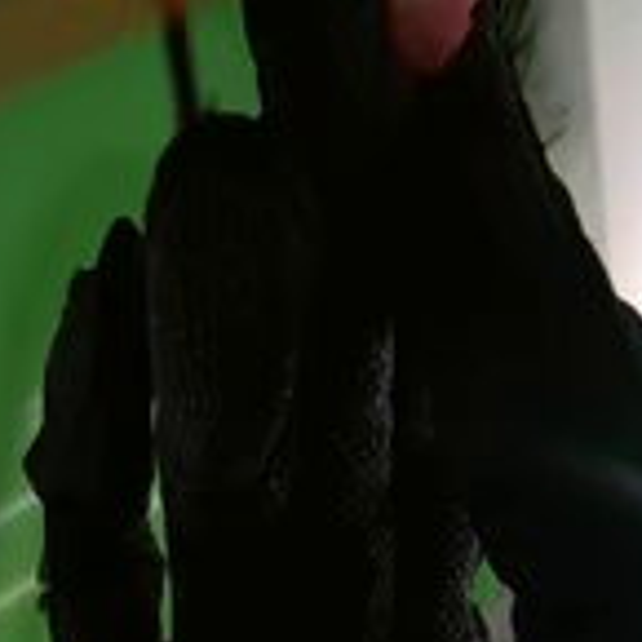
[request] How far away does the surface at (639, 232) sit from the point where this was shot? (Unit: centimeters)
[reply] It's about 237.9 cm away.
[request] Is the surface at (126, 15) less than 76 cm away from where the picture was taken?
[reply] Yep.
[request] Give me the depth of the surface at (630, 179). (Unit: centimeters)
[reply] Close to 234.2 cm.
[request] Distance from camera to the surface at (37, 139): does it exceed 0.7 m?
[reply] Yep.
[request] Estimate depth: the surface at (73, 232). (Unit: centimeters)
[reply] I'd say 111.9 cm.
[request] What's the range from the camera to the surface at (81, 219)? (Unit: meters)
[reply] Depth: 1.126 m.
